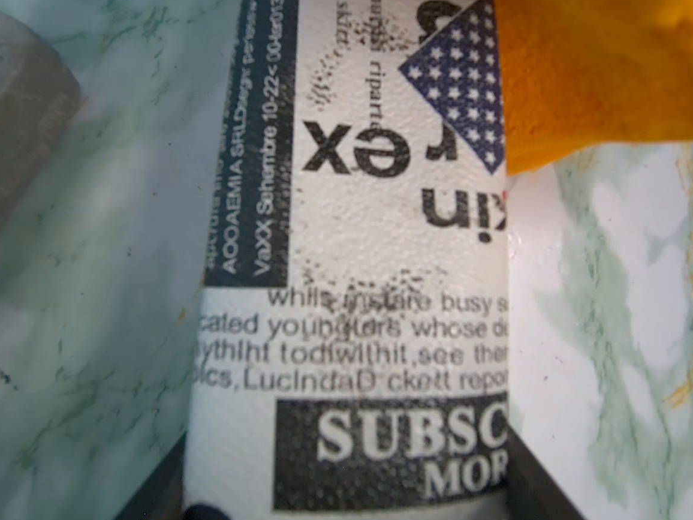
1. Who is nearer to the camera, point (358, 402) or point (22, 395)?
That would be point (358, 402).
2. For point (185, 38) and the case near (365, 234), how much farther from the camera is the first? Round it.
Around 7 cm, I think.
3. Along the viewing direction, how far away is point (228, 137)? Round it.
That's 7 cm.
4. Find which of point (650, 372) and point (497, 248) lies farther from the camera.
Point (650, 372) is the farther one.
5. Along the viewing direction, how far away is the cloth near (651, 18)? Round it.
6 cm or so.
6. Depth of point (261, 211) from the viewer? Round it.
The depth is 7 cm.
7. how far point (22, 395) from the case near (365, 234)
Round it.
About 12 cm apart.
